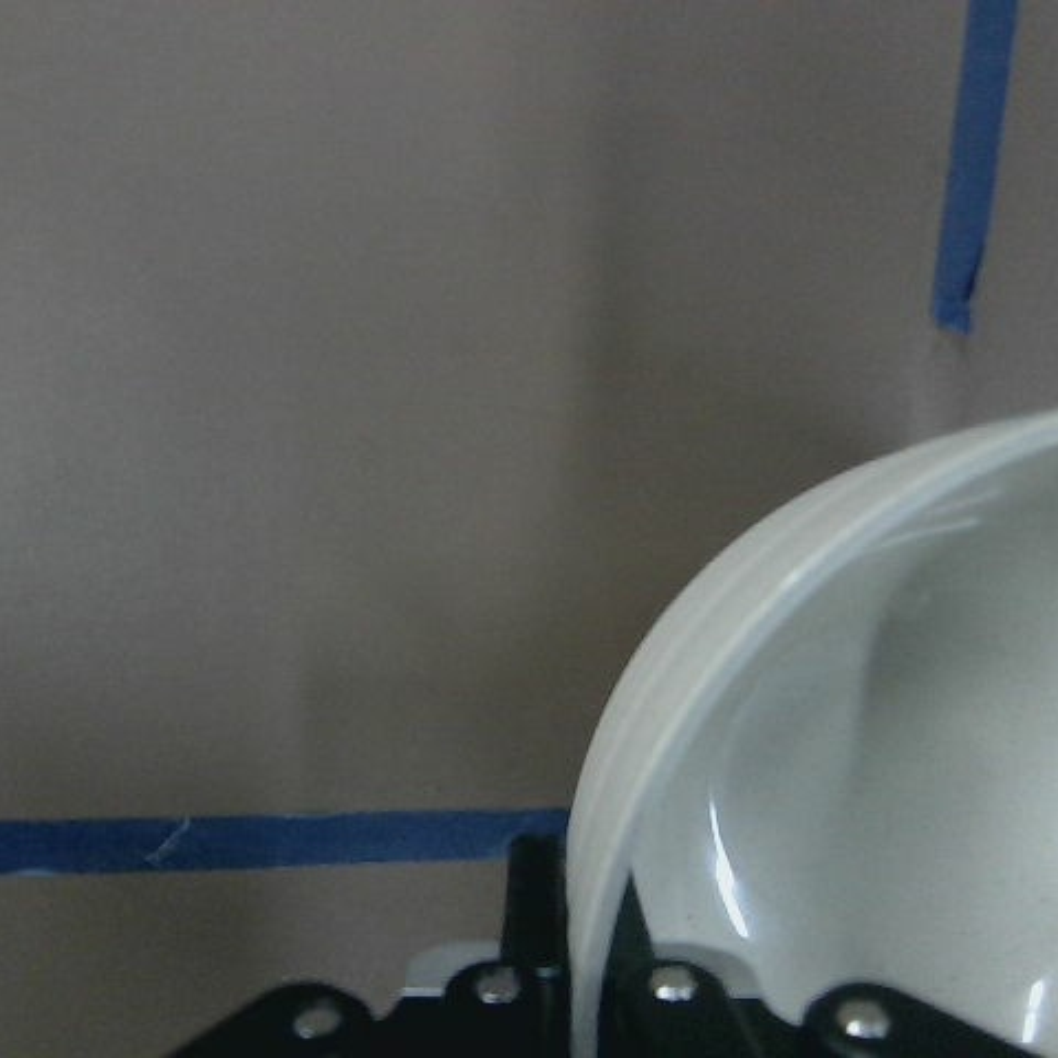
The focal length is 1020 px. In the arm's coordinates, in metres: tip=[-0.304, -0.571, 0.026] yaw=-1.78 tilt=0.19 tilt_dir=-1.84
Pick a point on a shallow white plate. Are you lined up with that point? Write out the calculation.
Shallow white plate: pixel (884, 754)
Where the gripper would land: (517, 820)
Gap right in the picture ≈ 0.073 m
Gap up in the picture ≈ 0.007 m
Picture right, in the arm's axes = (cos(yaw), sin(yaw)) = (cos(-1.78), sin(-1.78)) = (-0.208, -0.978)
Picture up, in the arm's axes = (-sin(yaw), cos(yaw)) = (0.978, -0.208)
Move = gap right × picture right + gap up × picture up = 0.073 × (-0.208, -0.978) + 0.007 × (0.978, -0.208) = (-0.008, -0.073) m
Goal = tip + move = (-0.304, -0.571) + (-0.008, -0.073) = (-0.312, -0.644) m
Distance to move = √((-0.008)² + (-0.073)²) = 0.073 m
Lined up (within 0.02 m)? 0.073 ≥ 0.02, so no
